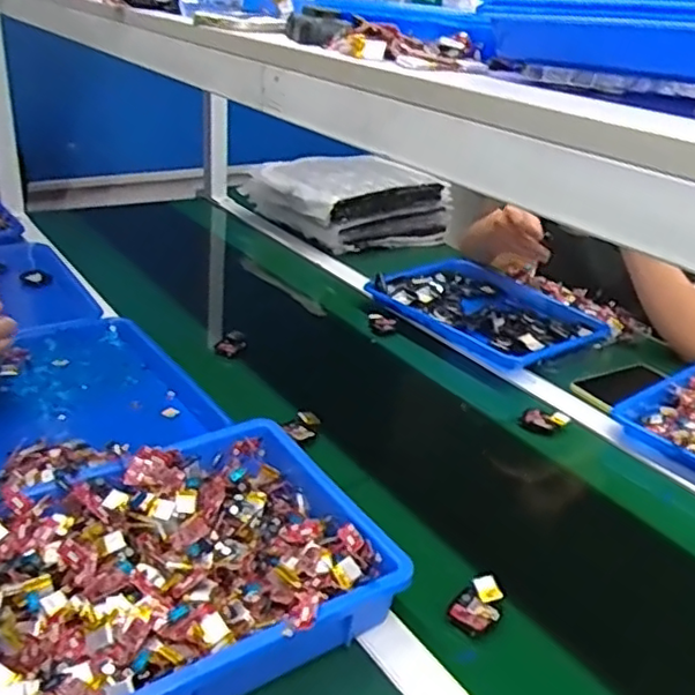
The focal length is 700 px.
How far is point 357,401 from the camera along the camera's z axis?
4.397ft

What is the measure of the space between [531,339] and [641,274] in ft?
0.60

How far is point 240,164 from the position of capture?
159.4 centimetres

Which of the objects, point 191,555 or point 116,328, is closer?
point 191,555

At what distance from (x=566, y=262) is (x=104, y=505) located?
2.791ft

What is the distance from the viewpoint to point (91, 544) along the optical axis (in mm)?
570

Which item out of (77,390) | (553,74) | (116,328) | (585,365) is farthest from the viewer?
(585,365)

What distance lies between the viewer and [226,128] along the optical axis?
1.45 metres

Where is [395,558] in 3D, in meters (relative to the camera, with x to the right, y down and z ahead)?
(0.037, 0.165, 0.549)

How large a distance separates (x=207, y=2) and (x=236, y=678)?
1.960ft

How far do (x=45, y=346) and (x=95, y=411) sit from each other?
0.467 feet

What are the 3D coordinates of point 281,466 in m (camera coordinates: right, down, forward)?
(-0.065, 0.118, 0.691)

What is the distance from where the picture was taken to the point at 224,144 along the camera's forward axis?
1457mm

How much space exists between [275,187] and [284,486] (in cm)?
80.3

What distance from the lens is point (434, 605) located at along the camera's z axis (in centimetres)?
58.8

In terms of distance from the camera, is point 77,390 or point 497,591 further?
point 77,390

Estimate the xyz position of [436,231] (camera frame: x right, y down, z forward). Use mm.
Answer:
(178, -231, 1400)

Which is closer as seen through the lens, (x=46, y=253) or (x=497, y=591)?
(x=497, y=591)

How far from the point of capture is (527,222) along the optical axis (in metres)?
1.00

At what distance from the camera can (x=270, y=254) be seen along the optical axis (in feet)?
4.51

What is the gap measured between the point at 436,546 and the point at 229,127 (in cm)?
107.6

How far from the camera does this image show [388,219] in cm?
129.9

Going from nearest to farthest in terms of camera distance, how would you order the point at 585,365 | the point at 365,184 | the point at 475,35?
1. the point at 475,35
2. the point at 585,365
3. the point at 365,184
